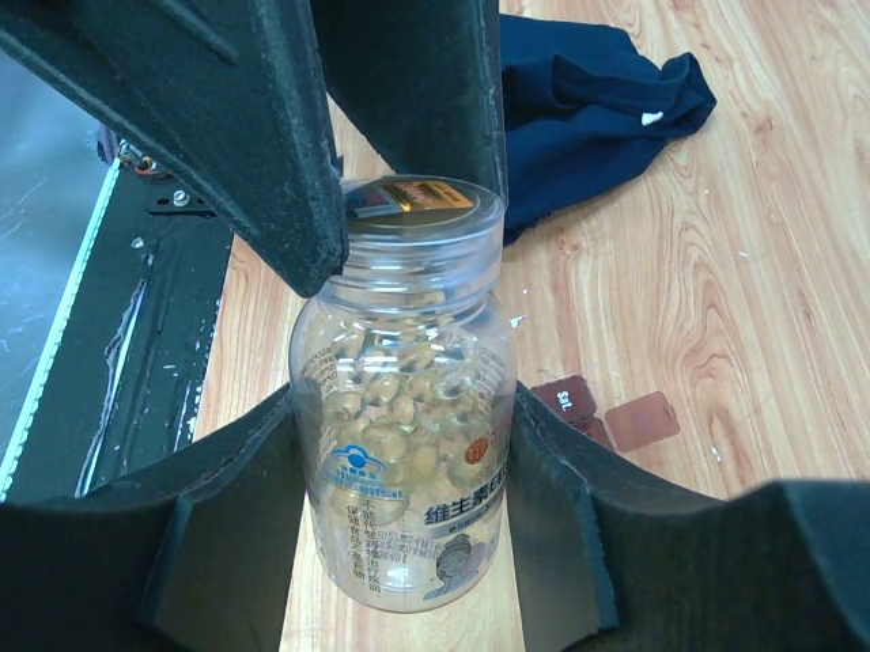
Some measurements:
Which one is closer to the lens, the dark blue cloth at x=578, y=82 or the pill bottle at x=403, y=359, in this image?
Pretty sure it's the pill bottle.
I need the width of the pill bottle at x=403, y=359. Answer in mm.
roughly 45 mm
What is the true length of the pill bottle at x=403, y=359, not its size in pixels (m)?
Approximately 0.096 m.
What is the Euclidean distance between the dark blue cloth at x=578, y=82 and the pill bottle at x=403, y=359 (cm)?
Around 37.7 cm, point to point.
